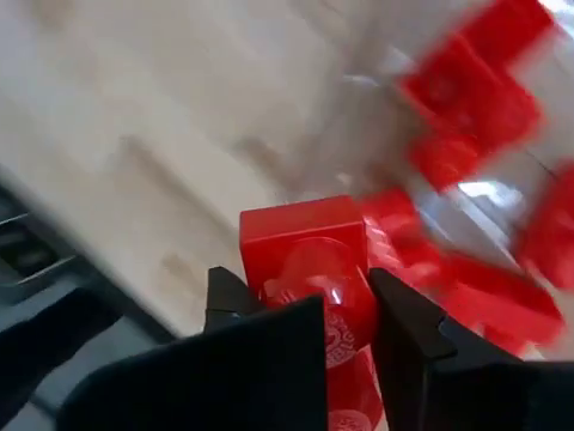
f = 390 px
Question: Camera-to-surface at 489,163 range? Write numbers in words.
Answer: Twenty-one centimetres.

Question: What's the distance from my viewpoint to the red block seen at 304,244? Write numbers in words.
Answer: Nine centimetres.

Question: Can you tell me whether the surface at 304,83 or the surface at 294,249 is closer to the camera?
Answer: The surface at 294,249.

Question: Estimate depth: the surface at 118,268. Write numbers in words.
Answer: Thirty centimetres.

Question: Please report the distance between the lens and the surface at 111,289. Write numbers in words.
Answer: Thirty centimetres.

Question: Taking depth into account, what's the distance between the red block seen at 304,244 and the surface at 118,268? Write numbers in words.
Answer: Twenty-four centimetres.

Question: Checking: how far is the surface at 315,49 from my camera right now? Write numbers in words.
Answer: Twenty-two centimetres.

